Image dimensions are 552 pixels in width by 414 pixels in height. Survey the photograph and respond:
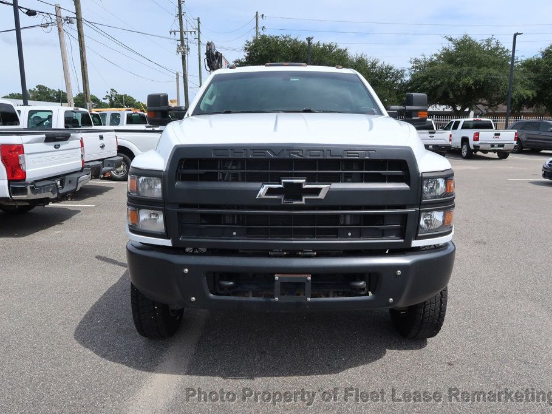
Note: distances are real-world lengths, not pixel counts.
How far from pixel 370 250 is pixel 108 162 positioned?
25.9 ft

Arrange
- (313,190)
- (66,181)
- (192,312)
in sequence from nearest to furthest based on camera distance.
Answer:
1. (313,190)
2. (192,312)
3. (66,181)

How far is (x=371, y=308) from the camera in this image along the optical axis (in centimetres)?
270

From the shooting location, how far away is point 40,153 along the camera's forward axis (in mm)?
6164

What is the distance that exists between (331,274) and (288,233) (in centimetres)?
35

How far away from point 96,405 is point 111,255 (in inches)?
123

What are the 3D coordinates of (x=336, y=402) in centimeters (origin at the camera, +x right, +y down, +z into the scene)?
(35, 113, 263)

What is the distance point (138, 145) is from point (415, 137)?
10.0 meters

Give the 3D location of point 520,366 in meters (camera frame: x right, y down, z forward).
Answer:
(1.62, 1.05, 3.01)

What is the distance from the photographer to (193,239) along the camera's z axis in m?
2.68

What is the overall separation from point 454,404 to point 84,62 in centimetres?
2420

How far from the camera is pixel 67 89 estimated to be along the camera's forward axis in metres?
22.0

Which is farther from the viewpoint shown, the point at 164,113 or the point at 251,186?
the point at 164,113

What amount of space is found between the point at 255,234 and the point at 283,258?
23cm

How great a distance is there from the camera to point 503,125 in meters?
38.6

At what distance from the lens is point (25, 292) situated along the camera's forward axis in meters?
4.34

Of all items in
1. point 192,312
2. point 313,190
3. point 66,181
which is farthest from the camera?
point 66,181

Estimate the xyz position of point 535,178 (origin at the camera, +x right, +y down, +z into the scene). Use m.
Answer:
(7.63, -0.85, 13.35)

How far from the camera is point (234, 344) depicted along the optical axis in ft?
10.7

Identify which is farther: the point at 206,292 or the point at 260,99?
the point at 260,99

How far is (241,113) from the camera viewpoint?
371 centimetres

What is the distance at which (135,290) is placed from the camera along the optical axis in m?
3.13
